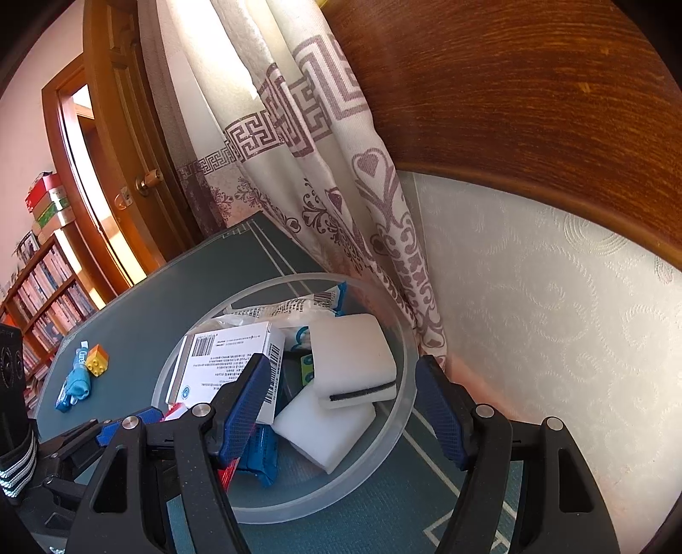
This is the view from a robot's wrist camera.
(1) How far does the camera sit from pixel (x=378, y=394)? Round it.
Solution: ~14cm
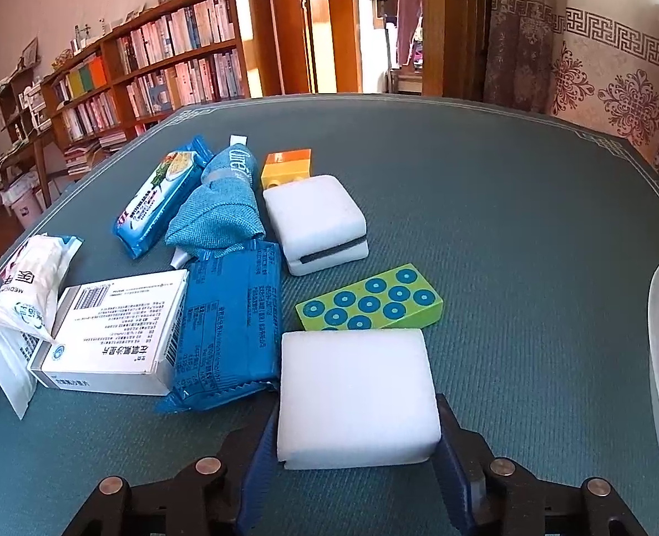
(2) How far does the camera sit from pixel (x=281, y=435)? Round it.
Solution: ~9cm
